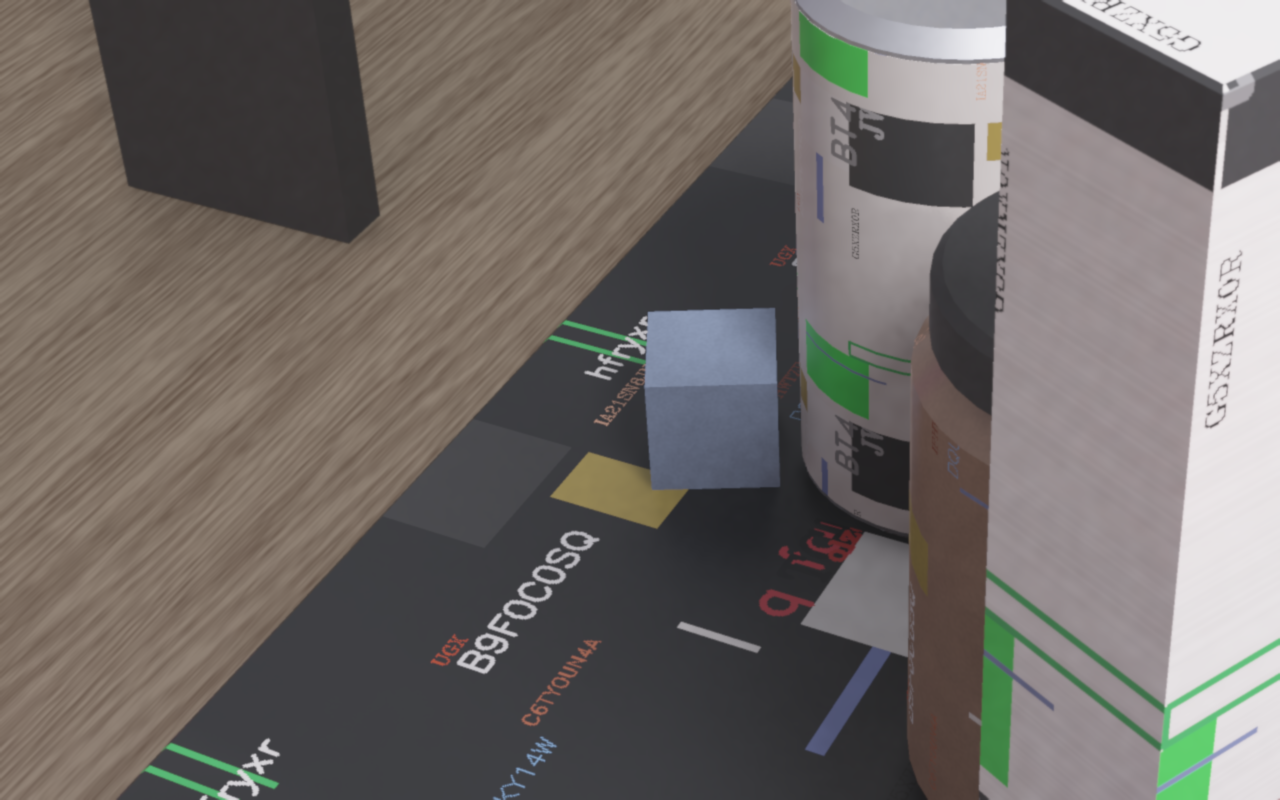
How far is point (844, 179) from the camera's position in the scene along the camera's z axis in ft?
1.557

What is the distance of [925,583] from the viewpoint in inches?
16.77

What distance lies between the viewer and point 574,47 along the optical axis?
245.3cm

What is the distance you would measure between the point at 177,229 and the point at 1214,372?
1.996 metres

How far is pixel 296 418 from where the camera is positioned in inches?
78.18

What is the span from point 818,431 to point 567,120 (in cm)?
184.1

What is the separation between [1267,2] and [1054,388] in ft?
0.192

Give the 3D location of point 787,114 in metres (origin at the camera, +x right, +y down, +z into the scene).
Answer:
(0.040, -0.077, 0.668)

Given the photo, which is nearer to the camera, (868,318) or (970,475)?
(970,475)

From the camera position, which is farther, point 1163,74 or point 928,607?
point 928,607

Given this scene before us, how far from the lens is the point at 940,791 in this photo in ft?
1.468

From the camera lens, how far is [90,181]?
2300 millimetres

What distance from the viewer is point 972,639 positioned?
16.41 inches

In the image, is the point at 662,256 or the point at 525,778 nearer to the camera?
the point at 525,778

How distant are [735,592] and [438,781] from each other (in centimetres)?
7.8

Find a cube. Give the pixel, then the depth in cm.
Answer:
(712, 399), 52.6 cm

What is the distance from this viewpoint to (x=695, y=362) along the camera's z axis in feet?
1.742

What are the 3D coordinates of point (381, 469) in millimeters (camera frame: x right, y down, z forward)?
(-201, 54, 1926)
